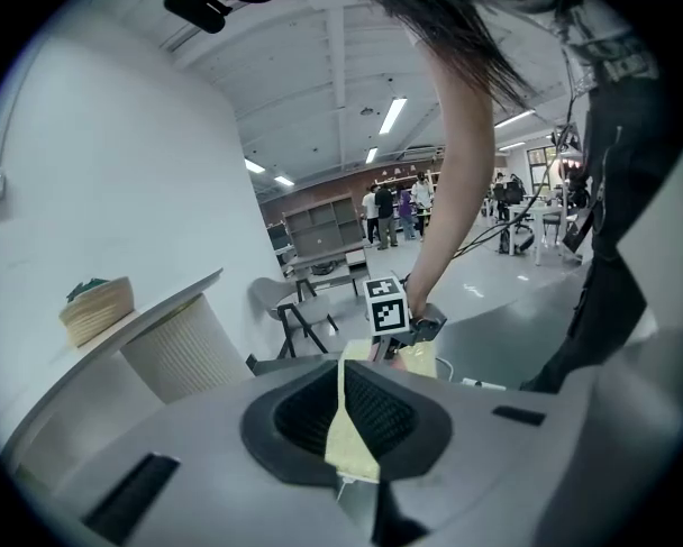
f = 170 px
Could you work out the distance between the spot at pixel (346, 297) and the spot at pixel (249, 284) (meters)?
Around 1.39 m
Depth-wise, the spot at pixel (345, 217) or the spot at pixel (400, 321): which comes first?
The spot at pixel (400, 321)
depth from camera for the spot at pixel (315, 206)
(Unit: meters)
Around 2.03 m
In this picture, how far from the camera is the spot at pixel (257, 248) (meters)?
Around 1.56 m
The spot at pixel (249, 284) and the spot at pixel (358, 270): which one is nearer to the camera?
The spot at pixel (249, 284)
